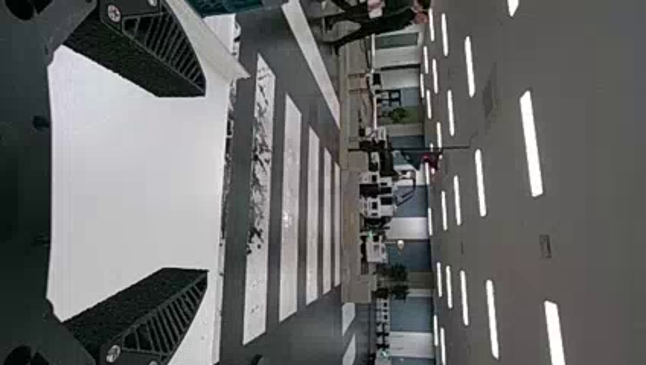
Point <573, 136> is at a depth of 3.04 meters.
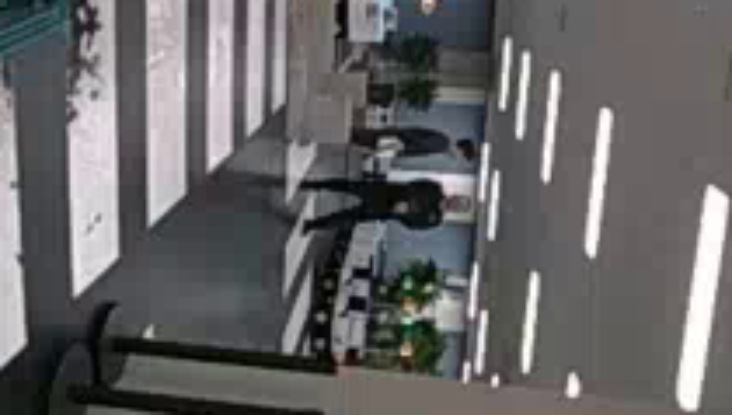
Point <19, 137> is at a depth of 2.06 meters.
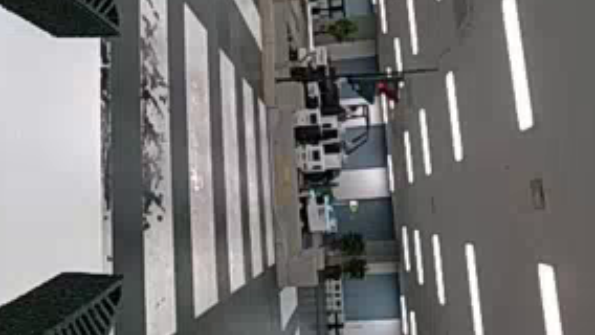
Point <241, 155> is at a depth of 4.78 meters.
